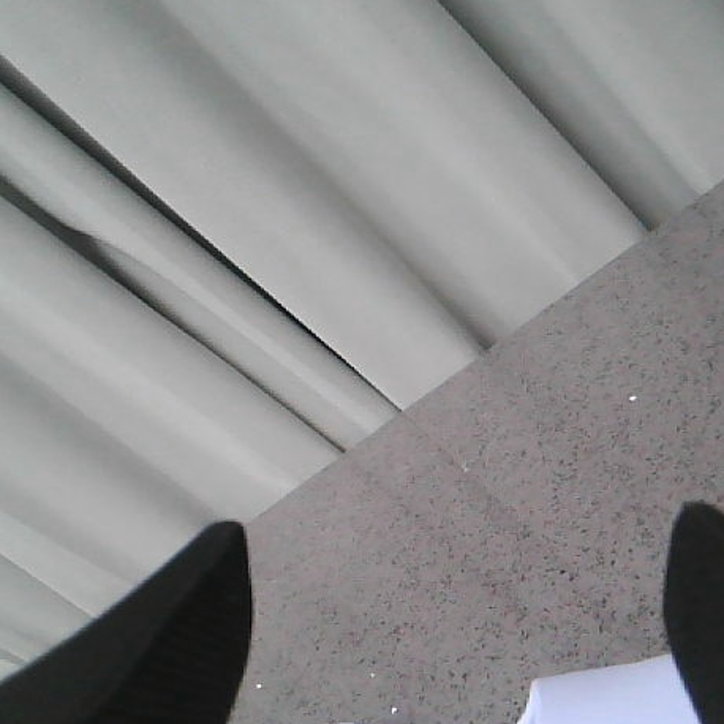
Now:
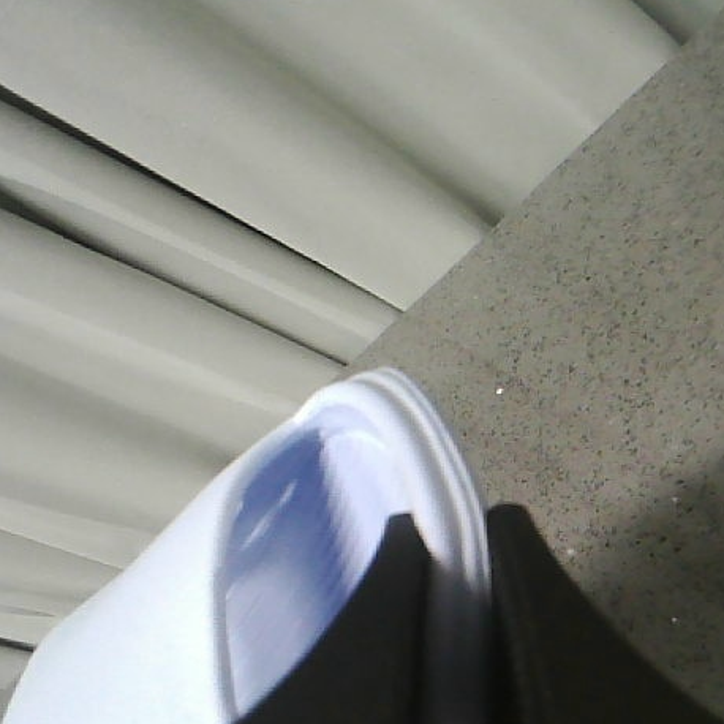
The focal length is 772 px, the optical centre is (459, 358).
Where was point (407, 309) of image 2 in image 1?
[405, 408]
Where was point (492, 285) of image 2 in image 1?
[475, 390]
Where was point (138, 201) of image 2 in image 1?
[207, 281]
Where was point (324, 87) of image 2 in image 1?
[370, 219]
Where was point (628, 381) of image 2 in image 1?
[563, 460]
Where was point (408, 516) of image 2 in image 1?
moved
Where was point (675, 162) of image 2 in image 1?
[626, 308]
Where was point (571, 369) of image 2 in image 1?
[523, 451]
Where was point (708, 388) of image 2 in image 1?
[618, 463]
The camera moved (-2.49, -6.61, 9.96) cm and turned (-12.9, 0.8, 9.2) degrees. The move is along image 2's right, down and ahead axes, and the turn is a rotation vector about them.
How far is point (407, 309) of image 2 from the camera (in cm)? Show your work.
In image 1: (405, 408)
Lens distortion: small
Corrected for the turn = (405, 408) rotated by (12.9, -0.8, -9.2) degrees = (388, 243)
Shift in y = 243 − 309 = -66 px
Pixels from centre = 243 − 358 = -115 px
Depth = (focal length × move down − pixels from centre × move ahead) ÷ shift = (772 × (-6.61) − (-115) × 9.96) ÷ (-66) = (-5102.92 − (-1145.4)) ÷ (-66) = -3957.52 ÷ (-66) = 60.0 cm
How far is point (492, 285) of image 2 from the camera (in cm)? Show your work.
In image 1: (475, 390)
Lens distortion: small
Corrected for the turn = (475, 390) rotated by (12.9, -0.8, -9.2) degrees = (455, 213)
Shift in y = 213 − 285 = -72 px
Pixels from centre = 213 − 358 = -145 px
Depth = (focal length × move down − pixels from centre × move ahead) ÷ shift = (772 × (-6.61) − (-145) × 9.96) ÷ (-72) = (-5102.92 − (-1444.2)) ÷ (-72) = -3658.72 ÷ (-72) = 50.8 cm
